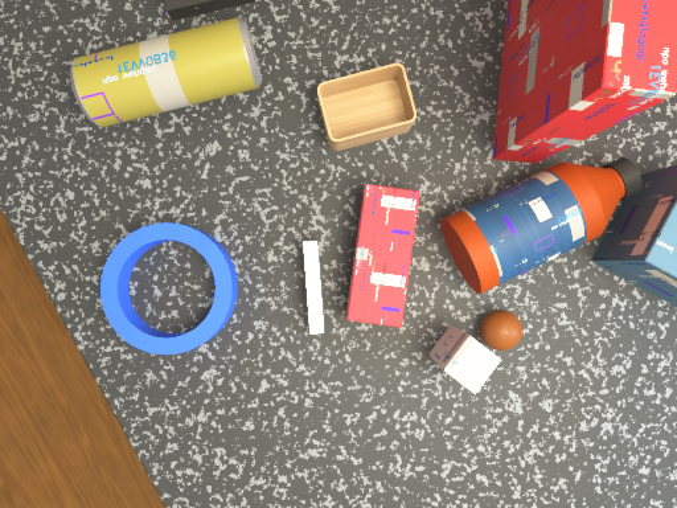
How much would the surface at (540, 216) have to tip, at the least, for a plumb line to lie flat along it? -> approximately 83 deg
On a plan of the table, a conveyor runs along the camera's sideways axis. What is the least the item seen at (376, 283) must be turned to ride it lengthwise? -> approximately 82 deg
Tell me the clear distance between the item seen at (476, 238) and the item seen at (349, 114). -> approximately 3.0 inches
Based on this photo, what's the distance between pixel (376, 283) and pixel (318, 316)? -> approximately 2.1 inches
